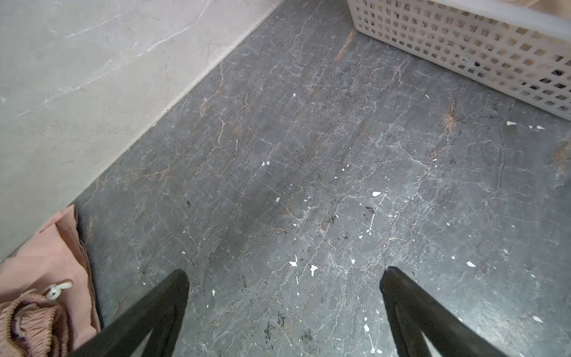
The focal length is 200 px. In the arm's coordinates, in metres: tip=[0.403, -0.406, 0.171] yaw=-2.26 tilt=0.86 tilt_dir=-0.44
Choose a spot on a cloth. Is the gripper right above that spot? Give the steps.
Cloth: pixel (50, 261)
Spot straight below the gripper: (318, 265)
Offset right in the picture ~ -0.427 m
Offset up in the picture ~ 0.003 m
Picture right, in the arm's axes = (cos(yaw), sin(yaw)) = (cos(-2.26), sin(-2.26)) = (-0.636, -0.772)
Picture up, in the arm's axes = (-sin(yaw), cos(yaw)) = (0.772, -0.636)
Move = offset right * picture right + offset up * picture up = -0.427 * (-0.636, -0.772) + 0.003 * (0.772, -0.636) = (0.274, 0.328) m
Target = tip + move = (0.403, -0.406) + (0.274, 0.328) = (0.677, -0.078) m
Length of the move = sqrt(0.274**2 + 0.328**2) = 0.427 m
Lined up (within 0.02 m)? 0.427 >= 0.02, so no
